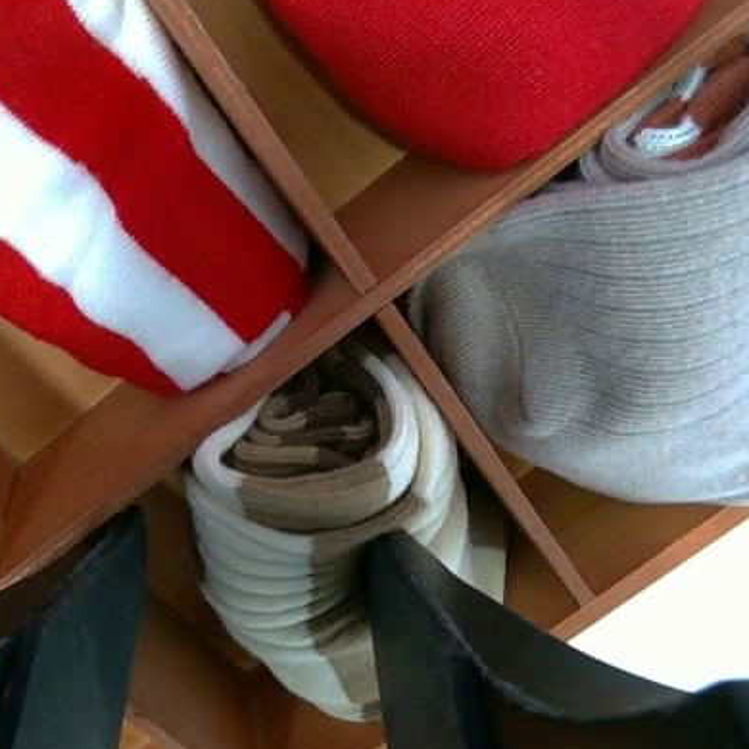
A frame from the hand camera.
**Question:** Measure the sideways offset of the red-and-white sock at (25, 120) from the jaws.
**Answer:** 1.2 in left

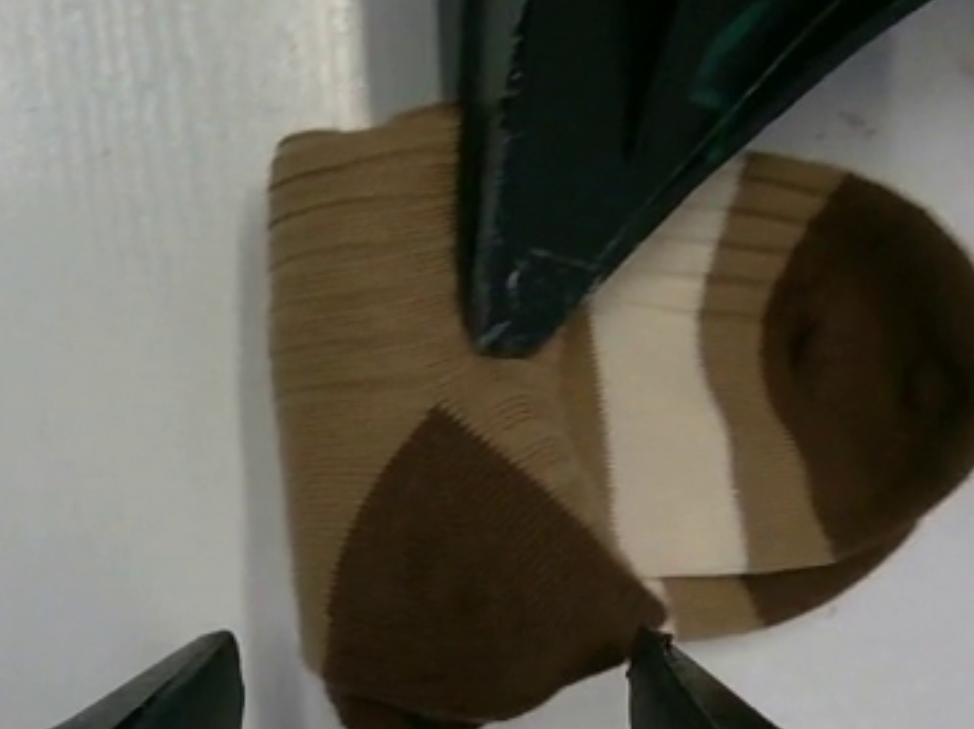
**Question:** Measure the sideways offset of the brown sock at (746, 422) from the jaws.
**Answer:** 2.3 in right

